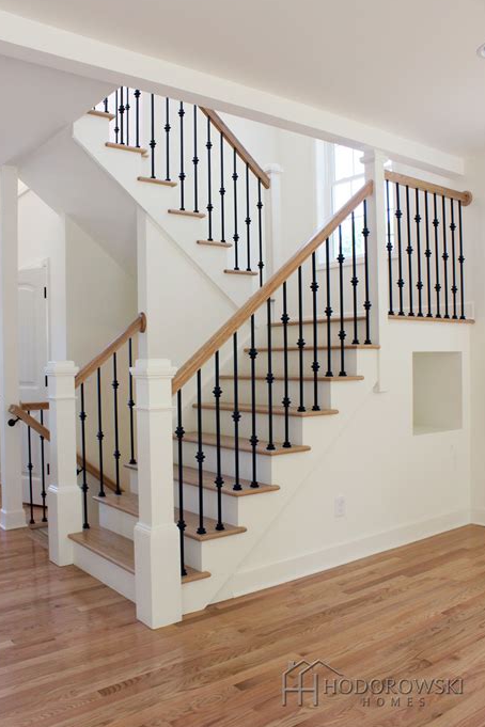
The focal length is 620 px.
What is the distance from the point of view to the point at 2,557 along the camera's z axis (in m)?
3.83

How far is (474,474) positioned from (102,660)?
3020mm

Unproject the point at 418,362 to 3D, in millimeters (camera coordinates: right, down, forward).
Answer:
(1346, -8, 4784)

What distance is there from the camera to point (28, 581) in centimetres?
339

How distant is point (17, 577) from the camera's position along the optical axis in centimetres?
346

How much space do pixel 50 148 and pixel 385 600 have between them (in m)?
3.43

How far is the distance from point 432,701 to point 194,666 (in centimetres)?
87

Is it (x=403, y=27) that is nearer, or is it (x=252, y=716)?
(x=252, y=716)

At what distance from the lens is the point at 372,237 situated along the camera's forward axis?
12.6 feet

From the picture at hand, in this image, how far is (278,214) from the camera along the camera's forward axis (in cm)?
522

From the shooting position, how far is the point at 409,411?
3980mm

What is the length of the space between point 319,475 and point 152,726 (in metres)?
1.70

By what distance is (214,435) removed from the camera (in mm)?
4015

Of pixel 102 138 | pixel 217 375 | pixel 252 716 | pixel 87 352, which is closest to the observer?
pixel 252 716

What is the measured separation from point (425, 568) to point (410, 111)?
2.57 meters

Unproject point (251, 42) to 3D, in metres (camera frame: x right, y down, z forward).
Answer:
(0.04, -1.39, 2.71)

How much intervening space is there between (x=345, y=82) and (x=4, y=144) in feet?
7.57

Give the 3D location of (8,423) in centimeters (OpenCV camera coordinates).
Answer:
(-171, 44, 455)

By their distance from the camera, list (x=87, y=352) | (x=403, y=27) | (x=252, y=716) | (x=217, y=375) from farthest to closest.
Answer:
(x=87, y=352) → (x=217, y=375) → (x=403, y=27) → (x=252, y=716)

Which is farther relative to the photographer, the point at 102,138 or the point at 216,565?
the point at 102,138

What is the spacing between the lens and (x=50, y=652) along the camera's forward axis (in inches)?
99.9

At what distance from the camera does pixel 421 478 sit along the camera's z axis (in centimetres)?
410

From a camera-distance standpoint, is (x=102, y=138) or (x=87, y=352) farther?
(x=87, y=352)
